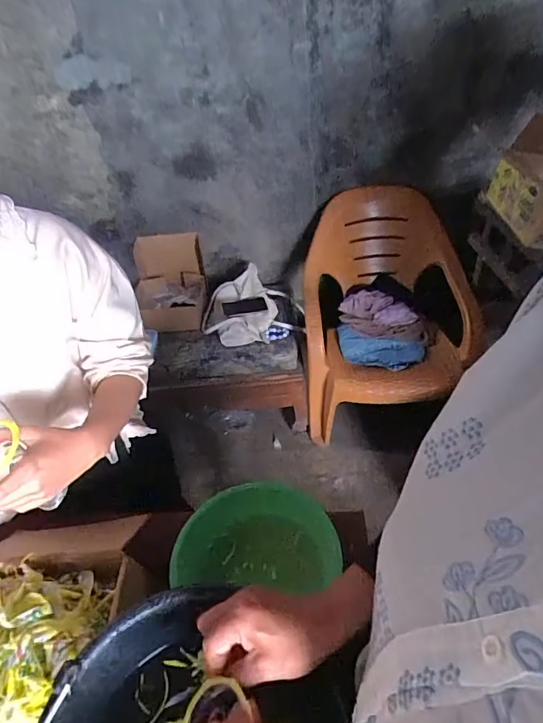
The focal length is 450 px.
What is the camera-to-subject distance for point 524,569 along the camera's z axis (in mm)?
197

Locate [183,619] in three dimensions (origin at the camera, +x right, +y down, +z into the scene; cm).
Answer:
(-9.2, 27.0, 47.2)

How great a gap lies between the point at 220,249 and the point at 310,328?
0.477 m

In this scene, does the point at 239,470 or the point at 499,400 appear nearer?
the point at 499,400

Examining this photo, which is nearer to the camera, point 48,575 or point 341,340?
point 48,575

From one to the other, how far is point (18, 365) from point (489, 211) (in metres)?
1.343

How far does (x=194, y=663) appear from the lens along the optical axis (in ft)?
1.558

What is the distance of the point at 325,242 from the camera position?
162.3 centimetres

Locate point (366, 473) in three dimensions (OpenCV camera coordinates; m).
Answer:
(0.326, 0.384, 1.544)

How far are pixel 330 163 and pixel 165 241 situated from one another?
2.317ft

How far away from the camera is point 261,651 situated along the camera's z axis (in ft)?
1.231

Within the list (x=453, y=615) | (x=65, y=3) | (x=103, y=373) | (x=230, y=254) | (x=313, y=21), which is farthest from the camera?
(x=230, y=254)

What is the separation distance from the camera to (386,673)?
24.7cm

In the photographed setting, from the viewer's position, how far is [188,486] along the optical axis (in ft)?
5.009

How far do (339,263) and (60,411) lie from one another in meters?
1.232

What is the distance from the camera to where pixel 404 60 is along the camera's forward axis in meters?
1.561

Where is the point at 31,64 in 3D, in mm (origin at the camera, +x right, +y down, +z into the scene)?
(-658, -816, 1239)

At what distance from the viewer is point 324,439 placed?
5.361ft

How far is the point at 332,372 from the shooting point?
1.485m

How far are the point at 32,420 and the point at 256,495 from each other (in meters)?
0.338

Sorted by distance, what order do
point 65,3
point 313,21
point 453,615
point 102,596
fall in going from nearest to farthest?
point 453,615 < point 102,596 < point 65,3 < point 313,21

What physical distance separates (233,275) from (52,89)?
32.83 inches
